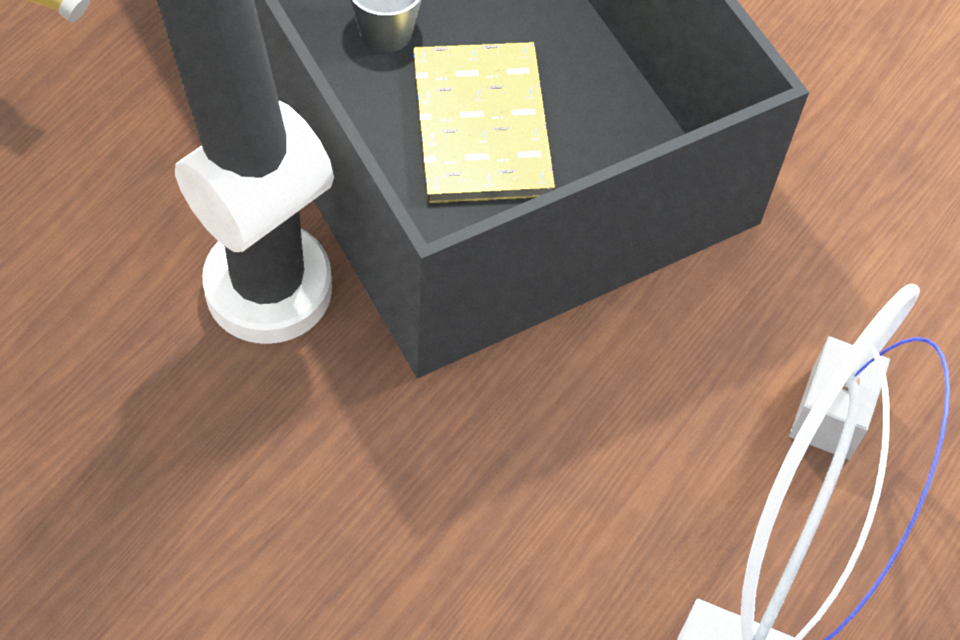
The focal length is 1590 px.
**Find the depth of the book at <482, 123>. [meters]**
~1.66 m

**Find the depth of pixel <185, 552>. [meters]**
~1.43 m

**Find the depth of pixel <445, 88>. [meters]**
~1.69 m

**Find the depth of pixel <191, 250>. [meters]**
~1.59 m

